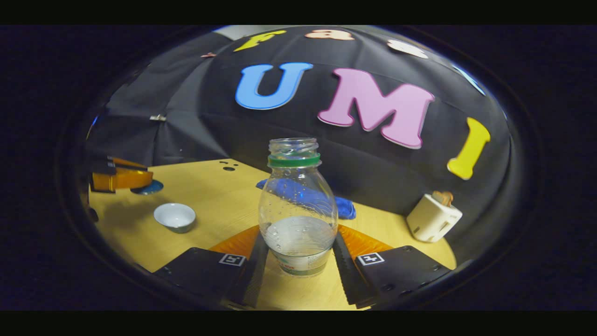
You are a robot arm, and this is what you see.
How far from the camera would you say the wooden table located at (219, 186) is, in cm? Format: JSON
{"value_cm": 45.5}
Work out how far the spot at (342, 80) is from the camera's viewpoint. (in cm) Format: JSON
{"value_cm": 42.7}
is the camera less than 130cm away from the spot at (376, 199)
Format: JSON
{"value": true}
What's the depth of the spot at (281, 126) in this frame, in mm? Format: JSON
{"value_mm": 561}
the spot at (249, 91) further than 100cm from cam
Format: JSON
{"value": false}
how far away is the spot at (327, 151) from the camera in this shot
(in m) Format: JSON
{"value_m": 0.541}
